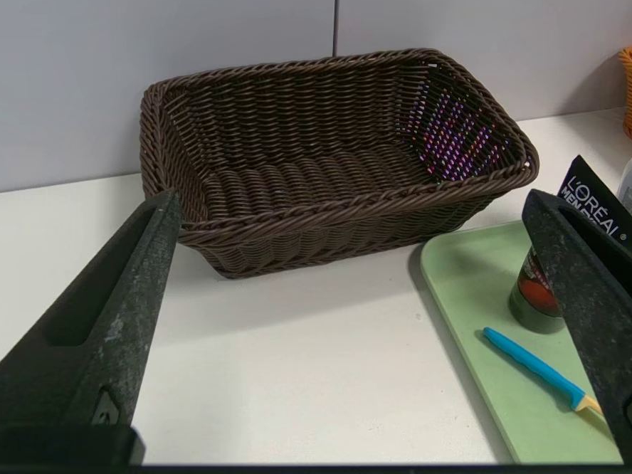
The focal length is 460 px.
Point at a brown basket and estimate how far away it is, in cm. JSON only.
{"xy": [332, 158], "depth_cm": 48.6}
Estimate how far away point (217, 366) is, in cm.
33.6
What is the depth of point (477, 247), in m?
0.412
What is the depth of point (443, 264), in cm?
39.7
